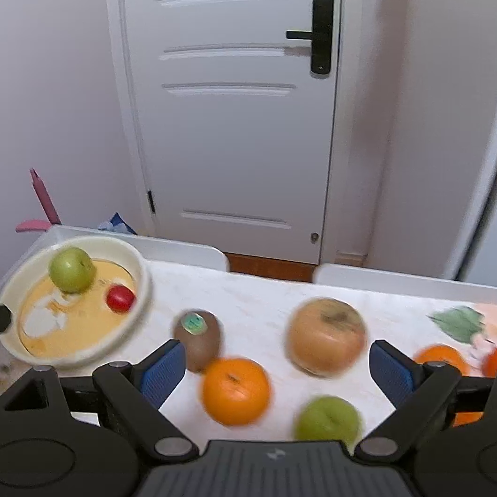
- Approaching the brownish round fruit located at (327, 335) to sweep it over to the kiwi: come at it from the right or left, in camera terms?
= right
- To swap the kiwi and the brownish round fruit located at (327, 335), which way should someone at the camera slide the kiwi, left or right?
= right
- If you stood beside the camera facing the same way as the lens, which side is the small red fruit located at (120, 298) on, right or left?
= left
